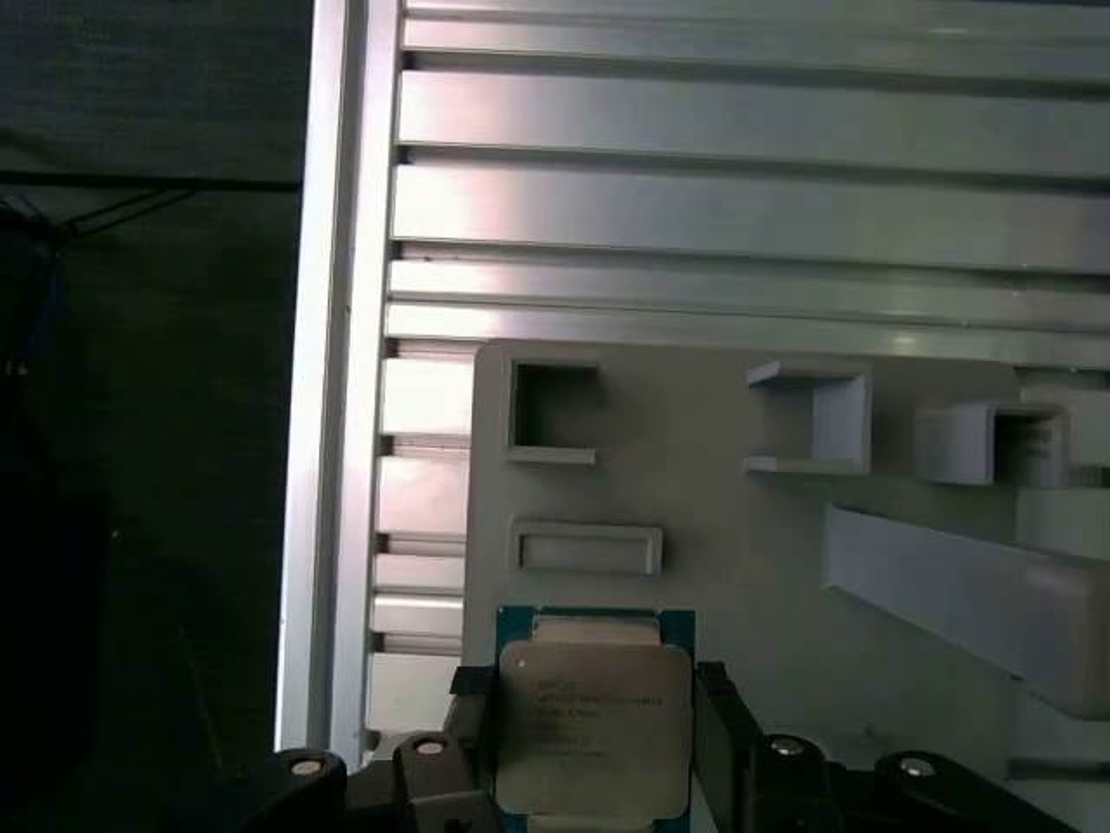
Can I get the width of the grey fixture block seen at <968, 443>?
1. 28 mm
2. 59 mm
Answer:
1. 28 mm
